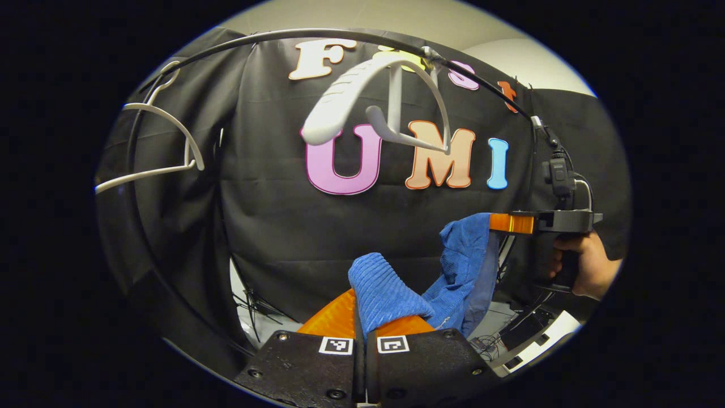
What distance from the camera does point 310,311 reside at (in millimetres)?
780

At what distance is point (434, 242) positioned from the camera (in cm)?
73.7

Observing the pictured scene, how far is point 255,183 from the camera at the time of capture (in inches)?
22.92

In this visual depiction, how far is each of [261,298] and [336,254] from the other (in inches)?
21.11

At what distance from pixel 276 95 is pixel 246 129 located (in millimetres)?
188

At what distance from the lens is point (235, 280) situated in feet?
2.322

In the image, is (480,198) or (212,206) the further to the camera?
(480,198)

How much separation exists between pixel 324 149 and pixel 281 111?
0.244 metres

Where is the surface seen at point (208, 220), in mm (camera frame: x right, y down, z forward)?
(-562, 54, 484)

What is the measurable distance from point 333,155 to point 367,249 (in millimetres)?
428

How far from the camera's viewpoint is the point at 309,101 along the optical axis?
20.95 inches

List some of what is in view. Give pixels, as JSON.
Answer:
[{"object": "empty white hanger", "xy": [374, 107]}]

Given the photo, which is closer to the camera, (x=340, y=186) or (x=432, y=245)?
(x=340, y=186)

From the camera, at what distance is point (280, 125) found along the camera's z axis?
54.6cm

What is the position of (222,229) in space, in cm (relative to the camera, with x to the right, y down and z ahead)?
(-56.3, 9.8, 56.4)

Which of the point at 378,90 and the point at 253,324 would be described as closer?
the point at 378,90

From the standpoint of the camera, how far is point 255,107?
50.5 cm

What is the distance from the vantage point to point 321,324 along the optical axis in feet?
0.269
